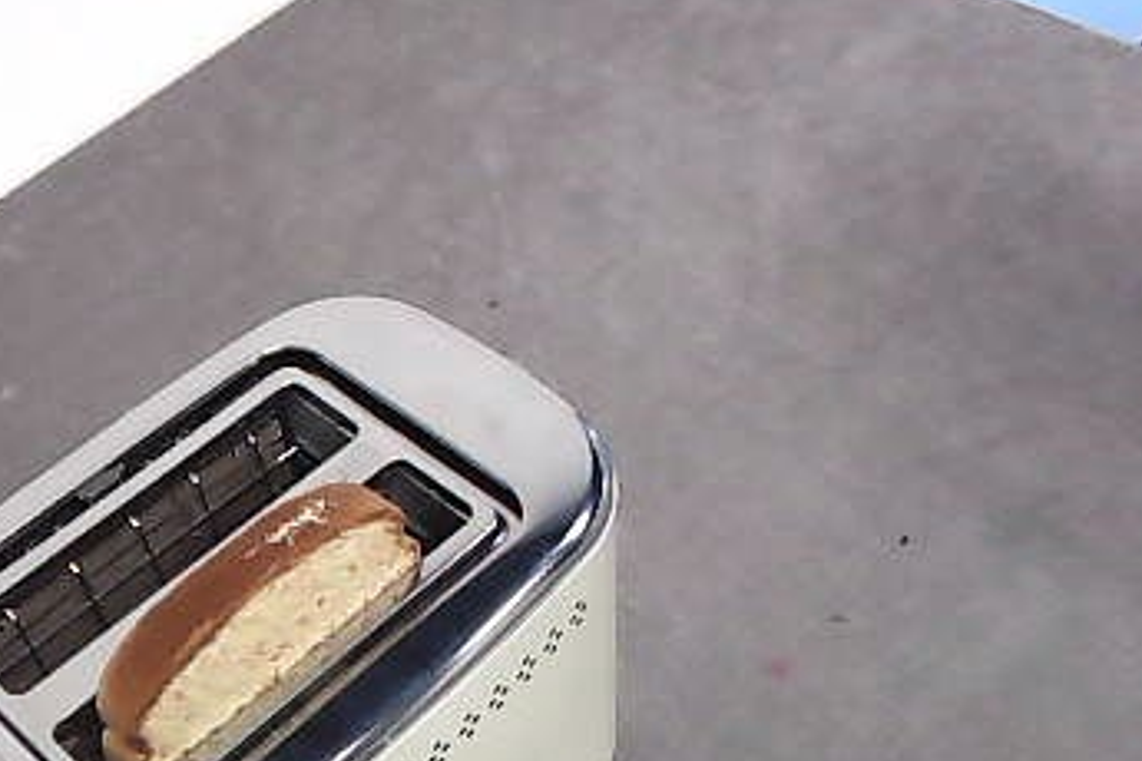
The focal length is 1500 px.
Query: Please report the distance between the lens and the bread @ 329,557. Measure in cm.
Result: That's 40.7 centimeters.
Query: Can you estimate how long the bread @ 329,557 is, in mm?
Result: Probably 103 millimeters.
